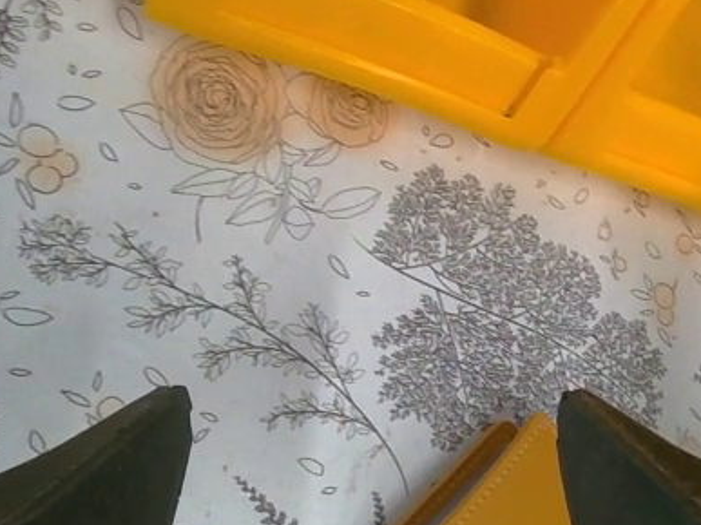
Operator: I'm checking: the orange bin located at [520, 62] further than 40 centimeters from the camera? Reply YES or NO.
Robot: NO
